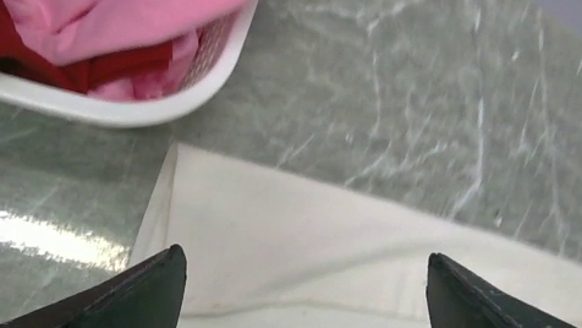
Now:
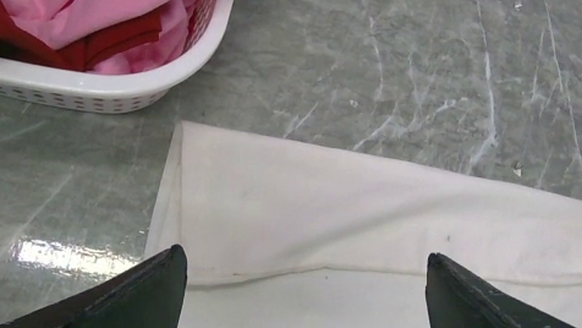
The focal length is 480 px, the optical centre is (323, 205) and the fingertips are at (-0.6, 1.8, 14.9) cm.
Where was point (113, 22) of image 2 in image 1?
[123, 48]
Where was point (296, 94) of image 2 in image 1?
[293, 125]
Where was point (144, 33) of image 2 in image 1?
[154, 62]
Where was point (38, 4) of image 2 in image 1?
[45, 14]
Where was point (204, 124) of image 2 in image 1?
[200, 147]
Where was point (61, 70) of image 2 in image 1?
[64, 91]
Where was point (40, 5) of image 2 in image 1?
[47, 16]
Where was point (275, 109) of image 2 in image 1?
[271, 138]
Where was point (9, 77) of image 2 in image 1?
[8, 94]
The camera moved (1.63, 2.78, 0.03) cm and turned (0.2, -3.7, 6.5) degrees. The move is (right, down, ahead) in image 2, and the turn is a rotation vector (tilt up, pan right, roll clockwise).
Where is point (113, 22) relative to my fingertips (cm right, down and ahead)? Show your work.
Match in image 1: (123, 48)
Lens distortion: small
Without the rotation = (123, 48) rotated by (-0.2, 3.7, -6.5) degrees = (143, 75)
Disparity in y = 75 - 22 = 53 px
Pixels from centre = 75 - 205 = -130 px
Depth = (focal length * move down - pixels from centre * move ahead) / disparity = (480 * 2.78 - (-130) * 0.03) / 53 = (1334.4 - (-3.9)) / 53 = 1338.3 / 53 = 25.3 cm
Right of the camera = (x - centre x) * depth / focal length = (113 - 323) * 25.3 / 480 = -11.1 cm
Down from the camera = (y - centre y) * depth / focal length = (22 - 205) * 25.3 / 480 = -9.6 cm
Offset = (right, down, depth) - fingertips = (-11.1, -9.6, 25.3) - (-0.6, 1.8, 14.9) = (-10.5, -11.4, 10.4) cm
Would closing now pinch that exact spot? no
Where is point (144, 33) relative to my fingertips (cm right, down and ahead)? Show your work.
Match in image 1: (154, 62)
Lens distortion: small
Without the rotation = (154, 62) rotated by (-0.2, 3.7, -6.5) degrees = (174, 85)
Disparity in y = 85 - 33 = 52 px
Pixels from centre = 85 - 205 = -120 px
Depth = (focal length * move down - pixels from centre * move ahead) / disparity = (480 * 2.78 - (-120) * 0.03) / 52 = (1334.4 - (-3.6)) / 52 = 1338 / 52 = 25.7 cm
Right of the camera = (x - centre x) * depth / focal length = (144 - 323) * 25.7 / 480 = -9.6 cm
Down from the camera = (y - centre y) * depth / focal length = (33 - 205) * 25.7 / 480 = -9.2 cm
Offset = (right, down, depth) - fingertips = (-9.6, -9.2, 25.7) - (-0.6, 1.8, 14.9) = (-9.0, -11.0, 10.8) cm
Would closing now pinch that exact spot? no
